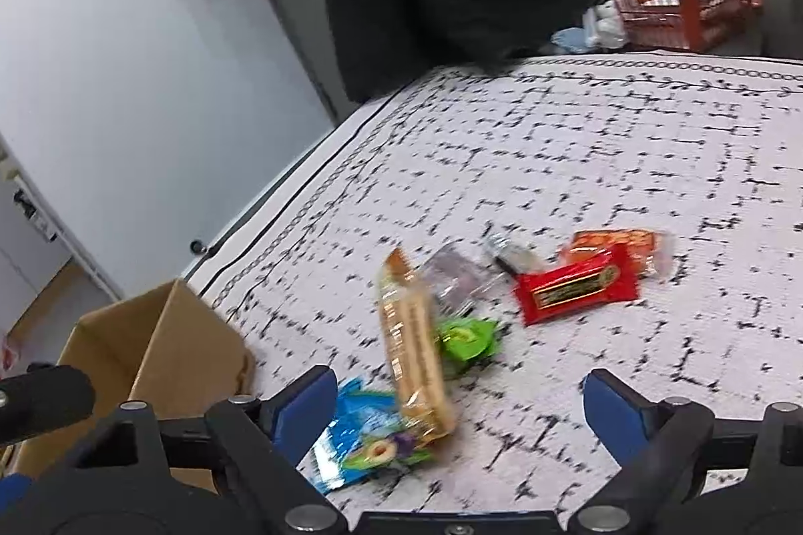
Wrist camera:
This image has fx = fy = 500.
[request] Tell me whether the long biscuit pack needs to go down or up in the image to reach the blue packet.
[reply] Down.
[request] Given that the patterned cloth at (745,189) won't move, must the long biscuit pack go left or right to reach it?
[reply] Right.
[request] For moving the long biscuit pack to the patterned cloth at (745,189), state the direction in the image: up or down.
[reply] Up.
